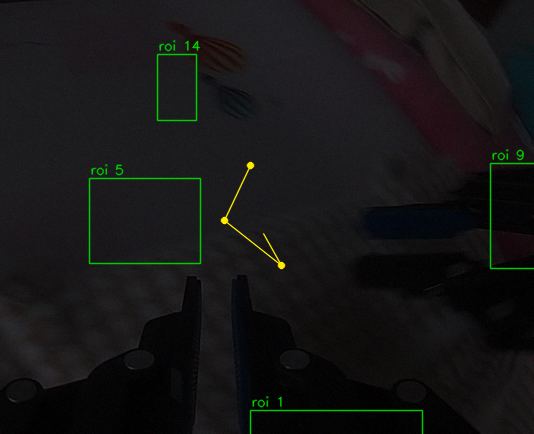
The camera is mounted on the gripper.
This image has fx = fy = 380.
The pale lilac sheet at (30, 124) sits 0.214 m from the camera.
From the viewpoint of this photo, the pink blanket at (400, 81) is 0.427 m away.
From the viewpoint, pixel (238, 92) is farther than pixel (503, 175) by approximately 0.141 m.
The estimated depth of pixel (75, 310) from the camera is 0.129 m.
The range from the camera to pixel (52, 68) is 0.249 m.
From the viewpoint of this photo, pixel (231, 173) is 0.264 m away.
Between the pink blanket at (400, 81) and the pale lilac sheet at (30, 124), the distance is 0.403 m.
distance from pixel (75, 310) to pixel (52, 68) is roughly 0.219 m
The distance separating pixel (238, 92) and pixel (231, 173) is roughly 0.099 m.
